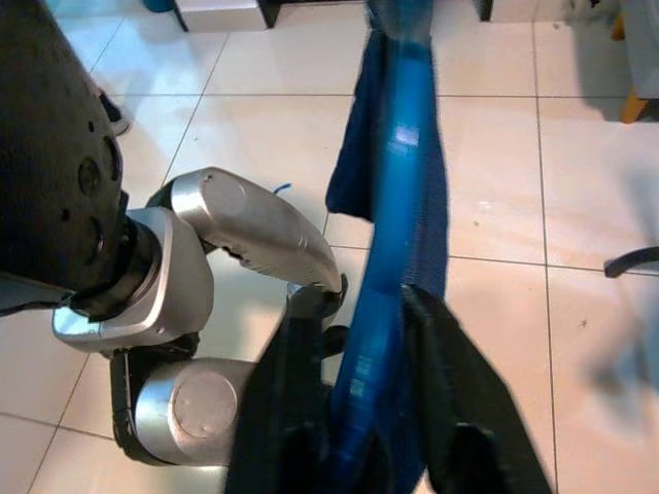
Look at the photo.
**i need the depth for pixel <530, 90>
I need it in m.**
The camera is 1.164 meters from pixel <530, 90>.

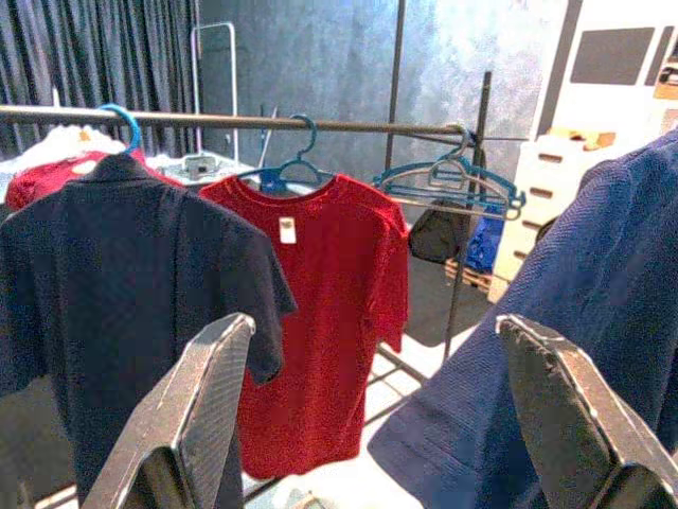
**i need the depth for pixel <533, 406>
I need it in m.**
The camera is 0.090 meters from pixel <533, 406>.

